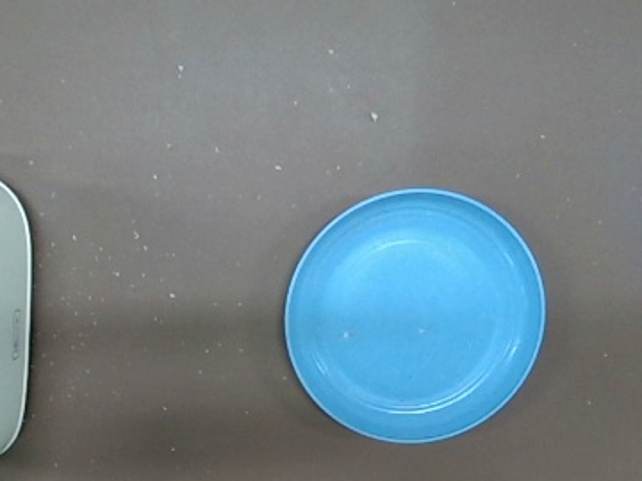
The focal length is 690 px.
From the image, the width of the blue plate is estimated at 0.20 m.
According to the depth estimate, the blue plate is 0.54 m from the camera.
